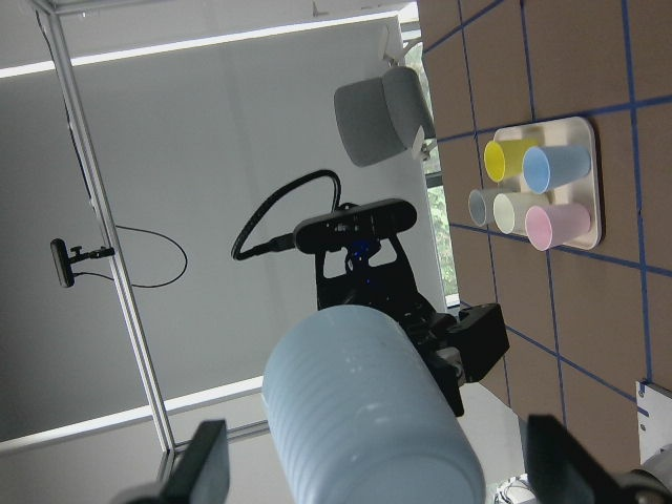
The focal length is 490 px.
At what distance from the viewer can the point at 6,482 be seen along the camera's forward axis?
7.604 ft

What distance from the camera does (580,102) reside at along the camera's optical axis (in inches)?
30.84

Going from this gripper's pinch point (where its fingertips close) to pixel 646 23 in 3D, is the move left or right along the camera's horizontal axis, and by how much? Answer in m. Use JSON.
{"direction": "right", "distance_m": 0.390}

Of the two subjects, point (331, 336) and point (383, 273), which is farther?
point (383, 273)

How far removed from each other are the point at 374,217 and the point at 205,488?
25.0 centimetres

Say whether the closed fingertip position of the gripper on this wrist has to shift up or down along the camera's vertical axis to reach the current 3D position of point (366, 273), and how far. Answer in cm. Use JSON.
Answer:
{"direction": "up", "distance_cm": 4.3}

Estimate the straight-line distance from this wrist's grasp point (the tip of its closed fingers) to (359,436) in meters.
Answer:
0.03

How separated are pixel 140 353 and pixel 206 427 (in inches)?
49.80

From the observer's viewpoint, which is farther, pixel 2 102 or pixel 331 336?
pixel 2 102

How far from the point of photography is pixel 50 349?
226.0 centimetres

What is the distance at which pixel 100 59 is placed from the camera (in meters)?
2.14

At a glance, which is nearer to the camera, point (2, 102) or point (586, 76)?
point (586, 76)

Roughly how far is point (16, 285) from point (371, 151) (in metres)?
1.72

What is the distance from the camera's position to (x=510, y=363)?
1.23 m

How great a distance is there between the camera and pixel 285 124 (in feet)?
7.42

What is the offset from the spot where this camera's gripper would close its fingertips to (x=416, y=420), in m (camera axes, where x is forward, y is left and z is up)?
(0.028, -0.018, -0.007)

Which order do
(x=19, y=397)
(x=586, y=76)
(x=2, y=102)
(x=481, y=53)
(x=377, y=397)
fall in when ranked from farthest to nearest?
(x=19, y=397)
(x=2, y=102)
(x=481, y=53)
(x=586, y=76)
(x=377, y=397)

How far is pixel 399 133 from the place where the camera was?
216.3 cm

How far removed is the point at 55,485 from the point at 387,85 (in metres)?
2.46

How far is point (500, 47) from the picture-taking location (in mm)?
957

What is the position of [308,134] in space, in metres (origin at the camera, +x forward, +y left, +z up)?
(2.280, 0.136, 0.555)

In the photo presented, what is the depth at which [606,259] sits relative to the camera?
81.1 centimetres

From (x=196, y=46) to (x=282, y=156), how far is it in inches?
24.06

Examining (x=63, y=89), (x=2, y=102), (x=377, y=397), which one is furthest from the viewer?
(x=2, y=102)

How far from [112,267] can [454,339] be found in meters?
1.13

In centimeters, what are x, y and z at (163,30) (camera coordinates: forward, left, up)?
(215.0, 76.8, 98.5)

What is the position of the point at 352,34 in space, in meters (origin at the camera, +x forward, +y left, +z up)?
(2.244, -0.069, 1.011)
